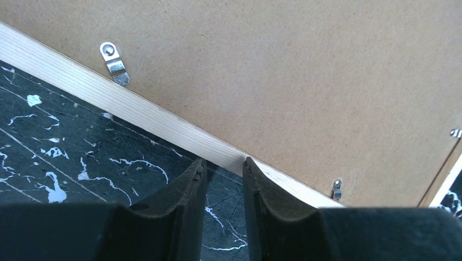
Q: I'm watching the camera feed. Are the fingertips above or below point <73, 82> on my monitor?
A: below
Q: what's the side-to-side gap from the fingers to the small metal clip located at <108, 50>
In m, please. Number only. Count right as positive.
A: -0.058
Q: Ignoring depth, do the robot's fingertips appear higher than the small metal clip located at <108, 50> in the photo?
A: no
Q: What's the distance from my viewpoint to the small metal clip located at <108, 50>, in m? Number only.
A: 0.120
